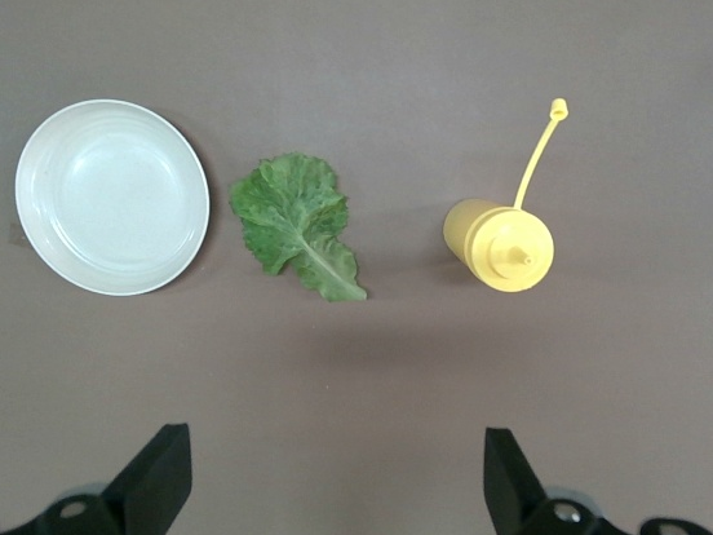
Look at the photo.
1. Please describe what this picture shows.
A white plate, a green lettuce leaf and a yellow squeeze bottle are arranged in a row on a plain greyish-brown surface, with two black gripper parts visible at the bottom edge.
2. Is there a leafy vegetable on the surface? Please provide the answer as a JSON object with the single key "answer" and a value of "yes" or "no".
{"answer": "yes"}
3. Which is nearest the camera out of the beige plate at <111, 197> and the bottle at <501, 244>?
bottle
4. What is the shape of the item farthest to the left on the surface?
Round, like a disc
